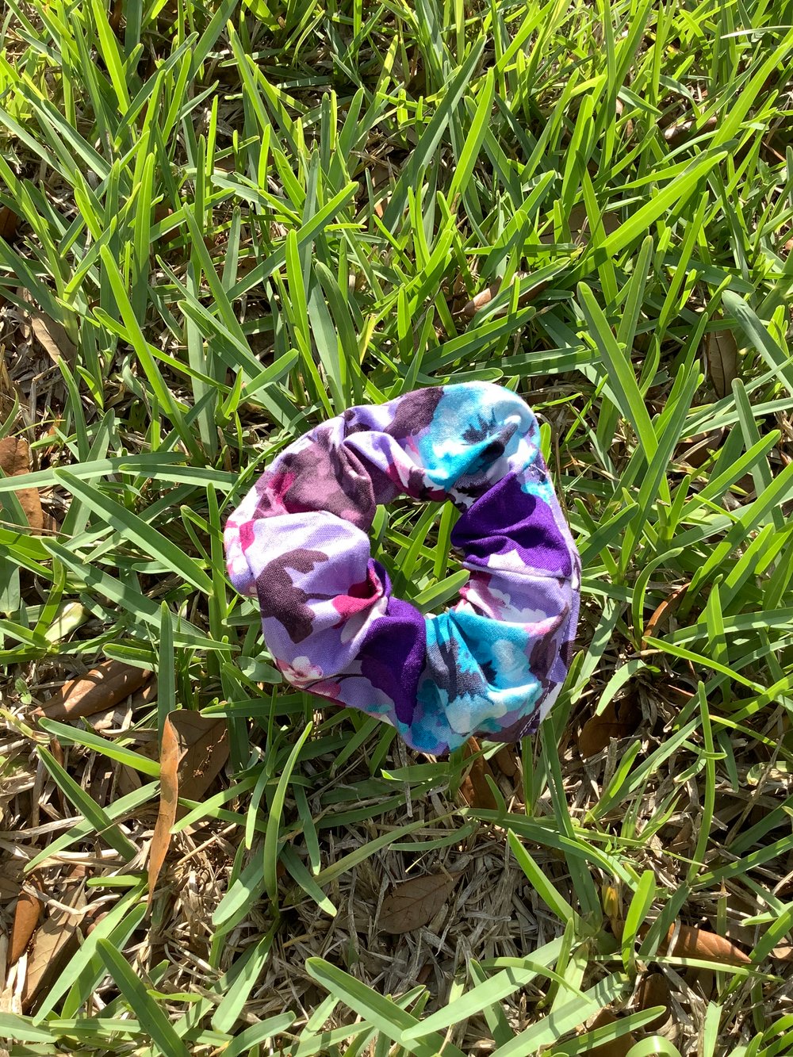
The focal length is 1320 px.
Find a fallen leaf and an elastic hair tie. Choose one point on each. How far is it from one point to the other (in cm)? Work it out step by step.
Fallen leaf: at (184, 774), depth ≈ 41.8 cm
Elastic hair tie: at (352, 587), depth ≈ 38.2 cm
Gap in the image plane ≈ 8.1 cm
Depth gap = 41.8 - 38.2 = 3.6 cm
Total distance = √(gap in the image plane² + depth gap²) = √(8.1² + 3.6²) = 8.9 cm
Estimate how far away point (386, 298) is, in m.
0.45
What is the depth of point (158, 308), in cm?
46.1
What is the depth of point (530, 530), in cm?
38.8
